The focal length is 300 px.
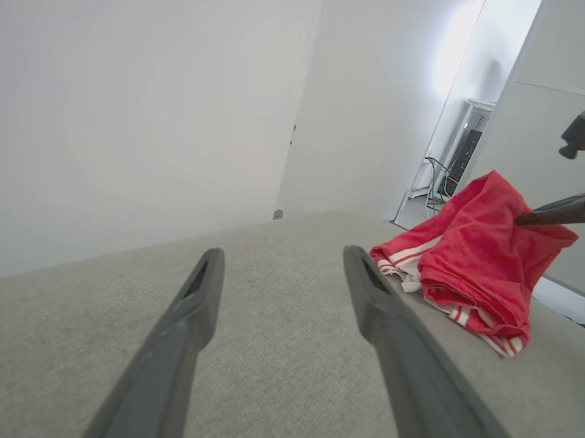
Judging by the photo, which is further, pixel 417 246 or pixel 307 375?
pixel 417 246

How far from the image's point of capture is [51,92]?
1.028 ft

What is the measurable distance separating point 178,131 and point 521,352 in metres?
0.496

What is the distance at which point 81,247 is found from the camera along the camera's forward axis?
1.359 ft

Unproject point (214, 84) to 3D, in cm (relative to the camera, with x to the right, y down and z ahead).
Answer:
(-11.9, -20.6, 44.9)

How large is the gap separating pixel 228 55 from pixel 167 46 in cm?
9.6

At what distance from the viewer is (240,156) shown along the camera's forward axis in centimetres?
55.0

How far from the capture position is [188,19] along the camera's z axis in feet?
1.240

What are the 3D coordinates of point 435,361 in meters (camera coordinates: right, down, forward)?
(0.030, 0.030, 0.065)

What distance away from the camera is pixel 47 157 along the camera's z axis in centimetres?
34.0

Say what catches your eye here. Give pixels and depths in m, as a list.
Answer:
- desk [275,365]: 0.208 m
- garment [476,268]: 0.360 m

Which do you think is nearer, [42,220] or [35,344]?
[35,344]

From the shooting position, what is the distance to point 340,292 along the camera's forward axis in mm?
302

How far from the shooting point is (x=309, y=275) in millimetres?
318

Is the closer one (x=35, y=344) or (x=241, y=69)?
(x=35, y=344)

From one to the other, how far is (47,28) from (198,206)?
0.312 m

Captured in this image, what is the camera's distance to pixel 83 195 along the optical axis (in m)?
0.387

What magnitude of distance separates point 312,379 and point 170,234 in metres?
0.390
